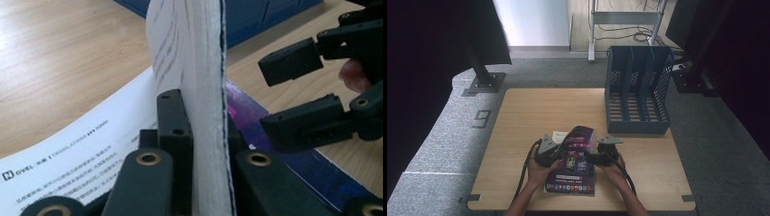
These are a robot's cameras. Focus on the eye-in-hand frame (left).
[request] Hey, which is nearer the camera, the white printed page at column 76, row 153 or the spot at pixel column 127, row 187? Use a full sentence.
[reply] Comparing the white printed page at column 76, row 153 and the spot at pixel column 127, row 187, the smaller distance from the camera belongs to the spot at pixel column 127, row 187.
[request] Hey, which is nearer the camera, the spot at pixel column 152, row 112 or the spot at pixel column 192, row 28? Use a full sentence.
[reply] Comparing the spot at pixel column 152, row 112 and the spot at pixel column 192, row 28, the smaller distance from the camera belongs to the spot at pixel column 192, row 28.
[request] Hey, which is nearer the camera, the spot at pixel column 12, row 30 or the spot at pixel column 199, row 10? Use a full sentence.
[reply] Comparing the spot at pixel column 12, row 30 and the spot at pixel column 199, row 10, the smaller distance from the camera belongs to the spot at pixel column 199, row 10.
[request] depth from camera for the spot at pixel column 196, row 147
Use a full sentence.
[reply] In this image, the depth of the spot at pixel column 196, row 147 is roughly 7.7 cm.
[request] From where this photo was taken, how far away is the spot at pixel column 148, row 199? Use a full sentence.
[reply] The spot at pixel column 148, row 199 has a depth from the camera of 5.9 cm.
